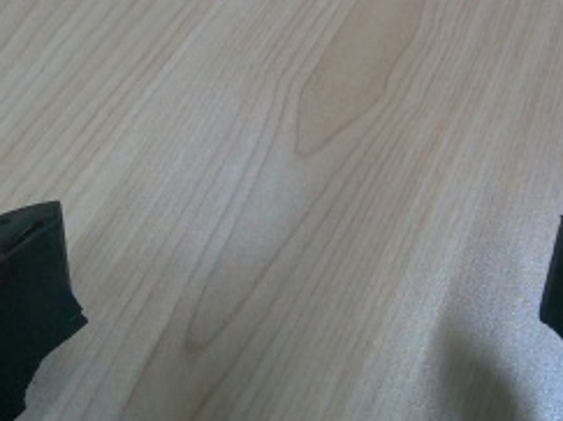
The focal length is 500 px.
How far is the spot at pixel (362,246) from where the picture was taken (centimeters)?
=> 12.4cm.
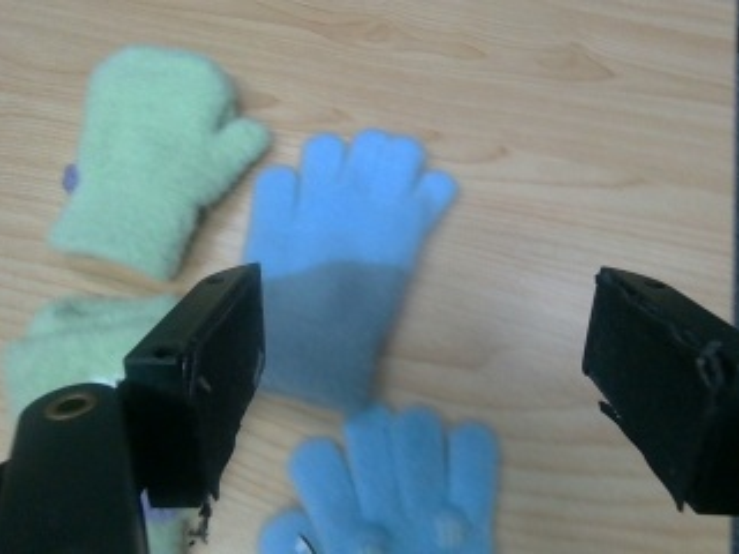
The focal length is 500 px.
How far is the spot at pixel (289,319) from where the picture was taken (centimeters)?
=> 19.8cm.
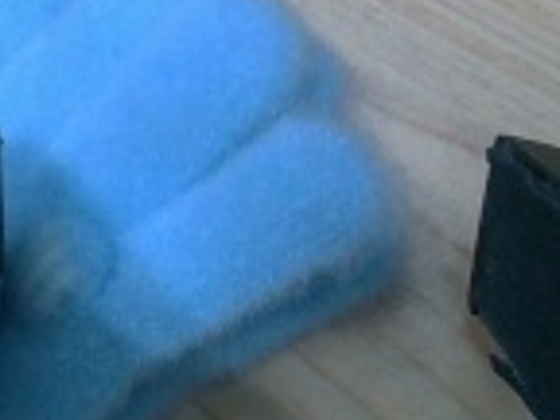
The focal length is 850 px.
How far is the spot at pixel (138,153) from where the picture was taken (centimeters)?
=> 10.6cm.
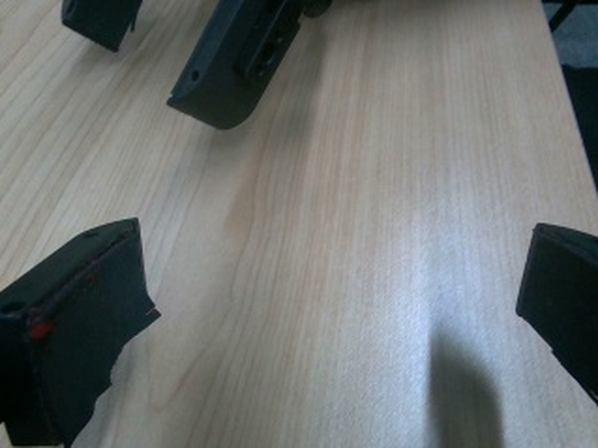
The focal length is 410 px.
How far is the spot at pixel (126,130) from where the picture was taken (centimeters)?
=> 15.5cm.
